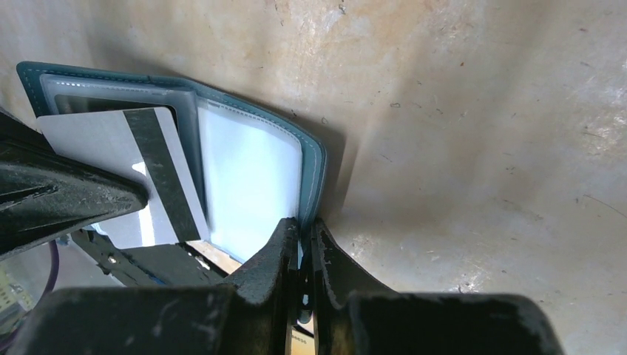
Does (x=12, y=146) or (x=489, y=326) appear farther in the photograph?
(x=12, y=146)

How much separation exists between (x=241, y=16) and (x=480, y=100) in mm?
92

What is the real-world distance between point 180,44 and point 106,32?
2.21 inches

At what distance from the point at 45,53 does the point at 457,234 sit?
26.9 centimetres

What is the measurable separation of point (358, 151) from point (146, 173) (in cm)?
10.6

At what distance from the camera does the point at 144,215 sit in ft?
0.559

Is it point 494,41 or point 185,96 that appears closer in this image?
point 494,41

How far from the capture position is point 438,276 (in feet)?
0.426

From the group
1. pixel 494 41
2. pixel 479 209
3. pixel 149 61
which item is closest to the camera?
pixel 494 41

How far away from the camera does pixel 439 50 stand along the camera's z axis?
0.310ft

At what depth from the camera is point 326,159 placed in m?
0.131

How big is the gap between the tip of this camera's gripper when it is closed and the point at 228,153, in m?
0.049

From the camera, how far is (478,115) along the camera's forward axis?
97 mm

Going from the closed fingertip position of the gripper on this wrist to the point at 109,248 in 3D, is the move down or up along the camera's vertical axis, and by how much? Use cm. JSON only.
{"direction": "down", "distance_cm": 4.2}

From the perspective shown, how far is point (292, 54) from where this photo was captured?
119 millimetres

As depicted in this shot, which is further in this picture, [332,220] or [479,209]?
[332,220]

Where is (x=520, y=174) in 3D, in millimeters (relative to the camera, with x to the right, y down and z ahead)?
(64, -2, 98)

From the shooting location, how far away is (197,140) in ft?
0.508

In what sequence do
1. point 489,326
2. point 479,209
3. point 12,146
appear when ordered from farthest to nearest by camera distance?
point 12,146, point 479,209, point 489,326

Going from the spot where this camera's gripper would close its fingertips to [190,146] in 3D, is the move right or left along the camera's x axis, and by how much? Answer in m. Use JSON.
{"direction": "left", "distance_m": 0.056}

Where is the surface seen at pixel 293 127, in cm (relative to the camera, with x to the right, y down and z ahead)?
(-0.8, -2.1, 12.9)

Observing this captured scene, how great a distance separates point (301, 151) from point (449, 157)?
56mm

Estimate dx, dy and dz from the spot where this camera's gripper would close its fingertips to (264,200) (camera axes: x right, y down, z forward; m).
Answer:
(-0.020, -0.011, 0.006)

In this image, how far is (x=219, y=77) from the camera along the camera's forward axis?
0.142 metres

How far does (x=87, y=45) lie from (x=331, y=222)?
0.569 ft

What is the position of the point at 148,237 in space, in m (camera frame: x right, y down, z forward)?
(-0.093, 0.032, 0.179)

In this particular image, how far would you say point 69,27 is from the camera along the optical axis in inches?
7.23
